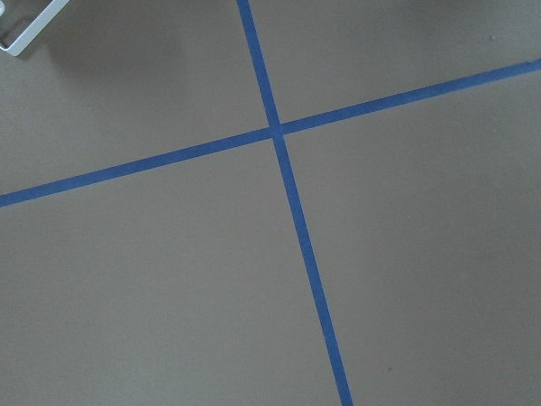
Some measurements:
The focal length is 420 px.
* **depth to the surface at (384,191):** 0.370 m
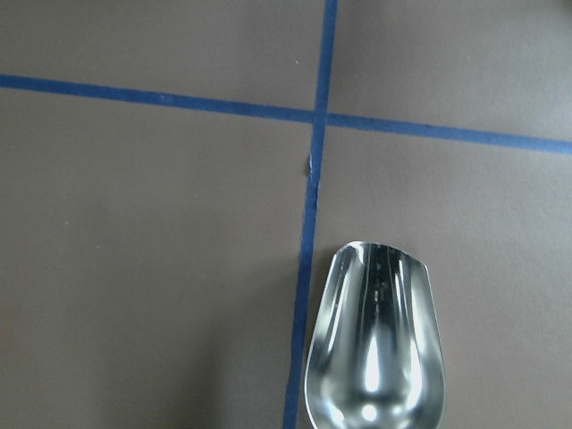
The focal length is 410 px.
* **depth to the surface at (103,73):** 0.339 m
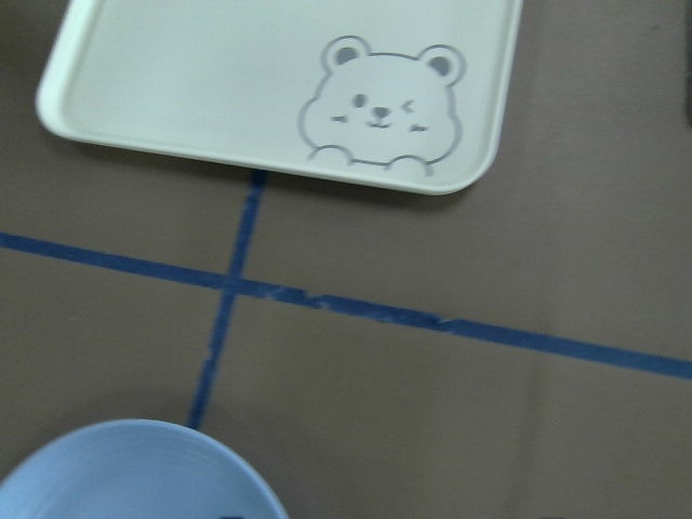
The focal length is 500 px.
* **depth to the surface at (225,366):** 0.300 m
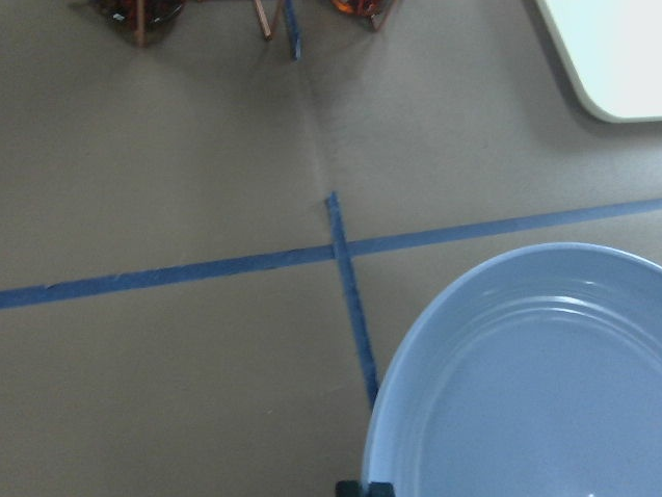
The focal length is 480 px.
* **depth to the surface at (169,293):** 0.282 m
